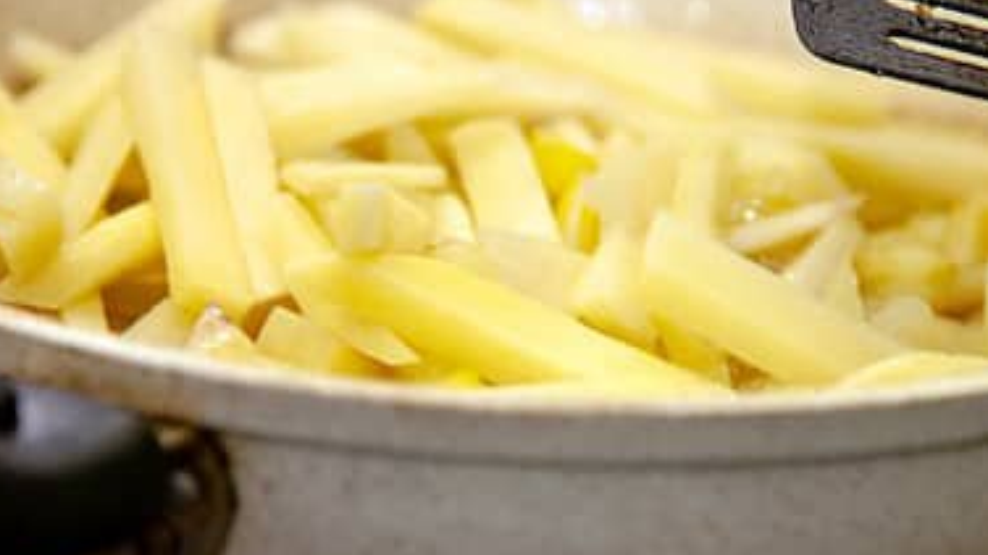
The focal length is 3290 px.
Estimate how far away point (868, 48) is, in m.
0.573
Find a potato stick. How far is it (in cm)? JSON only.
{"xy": [487, 324], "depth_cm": 53.7}
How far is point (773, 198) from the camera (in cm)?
62.8
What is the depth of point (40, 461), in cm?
46.5
